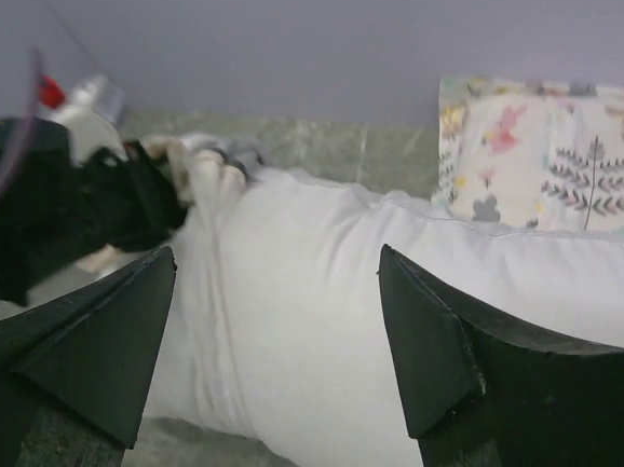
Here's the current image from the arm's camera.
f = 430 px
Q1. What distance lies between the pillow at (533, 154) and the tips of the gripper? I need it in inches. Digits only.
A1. 17

